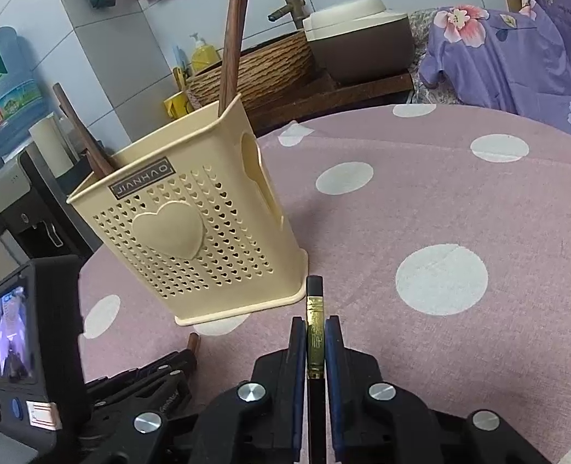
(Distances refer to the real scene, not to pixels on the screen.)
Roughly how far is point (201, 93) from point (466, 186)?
740mm

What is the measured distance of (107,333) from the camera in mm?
337

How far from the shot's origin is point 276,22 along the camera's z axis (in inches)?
39.73

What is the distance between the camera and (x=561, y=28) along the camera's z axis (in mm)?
520

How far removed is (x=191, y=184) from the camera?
0.202 metres

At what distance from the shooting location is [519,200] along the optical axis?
247mm

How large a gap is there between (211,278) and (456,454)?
222 mm

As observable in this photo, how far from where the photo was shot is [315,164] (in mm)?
440

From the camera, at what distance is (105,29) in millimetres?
829

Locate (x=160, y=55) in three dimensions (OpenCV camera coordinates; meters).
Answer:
(-0.491, -0.674, 1.105)

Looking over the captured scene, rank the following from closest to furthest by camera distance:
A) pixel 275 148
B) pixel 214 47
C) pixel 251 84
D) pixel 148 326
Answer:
pixel 148 326
pixel 275 148
pixel 251 84
pixel 214 47

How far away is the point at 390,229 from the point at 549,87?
0.673 meters

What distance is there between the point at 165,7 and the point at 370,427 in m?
1.372

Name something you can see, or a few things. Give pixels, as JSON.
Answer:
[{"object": "gold band", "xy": [314, 309]}]

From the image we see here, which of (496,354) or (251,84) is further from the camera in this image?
(251,84)

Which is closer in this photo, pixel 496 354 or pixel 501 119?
pixel 496 354

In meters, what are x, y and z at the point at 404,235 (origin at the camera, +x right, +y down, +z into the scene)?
(0.101, 0.003, 0.275)

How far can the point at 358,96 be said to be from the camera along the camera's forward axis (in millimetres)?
699
